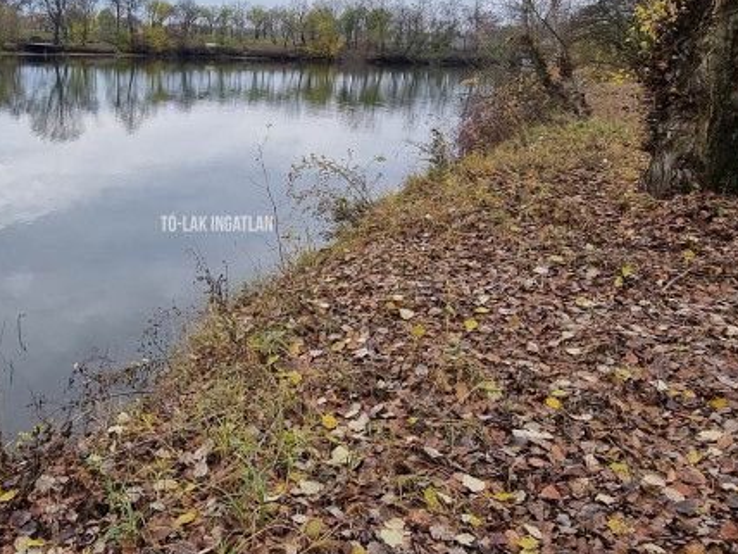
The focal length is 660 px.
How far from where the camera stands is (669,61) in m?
8.02

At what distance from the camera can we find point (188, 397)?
493 centimetres

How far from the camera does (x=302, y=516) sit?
10.9 ft

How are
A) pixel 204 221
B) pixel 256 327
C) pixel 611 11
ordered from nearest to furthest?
pixel 256 327, pixel 204 221, pixel 611 11

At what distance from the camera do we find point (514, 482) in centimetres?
369

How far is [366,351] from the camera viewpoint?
5.29m

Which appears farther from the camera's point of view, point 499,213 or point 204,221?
point 204,221

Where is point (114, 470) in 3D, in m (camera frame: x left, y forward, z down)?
(1.56, 3.87, 1.17)

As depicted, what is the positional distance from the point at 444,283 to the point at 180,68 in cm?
5433

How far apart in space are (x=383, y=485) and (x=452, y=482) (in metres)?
0.34

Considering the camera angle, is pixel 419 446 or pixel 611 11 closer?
pixel 419 446

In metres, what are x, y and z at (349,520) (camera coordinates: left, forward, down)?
(0.14, 3.34, 1.14)

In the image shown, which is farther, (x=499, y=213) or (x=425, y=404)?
(x=499, y=213)

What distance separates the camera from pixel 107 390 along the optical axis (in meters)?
5.62

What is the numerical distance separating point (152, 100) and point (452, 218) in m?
24.0

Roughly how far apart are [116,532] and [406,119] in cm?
2387

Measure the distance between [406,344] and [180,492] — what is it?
2244mm

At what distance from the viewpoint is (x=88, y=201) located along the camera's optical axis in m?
11.3

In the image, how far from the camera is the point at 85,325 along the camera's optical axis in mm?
6762

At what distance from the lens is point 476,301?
19.7ft

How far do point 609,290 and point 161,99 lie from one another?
90.5 ft

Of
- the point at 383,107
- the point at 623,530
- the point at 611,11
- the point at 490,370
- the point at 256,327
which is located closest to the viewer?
the point at 623,530

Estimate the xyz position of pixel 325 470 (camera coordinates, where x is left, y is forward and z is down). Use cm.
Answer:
(29, 376, 104)
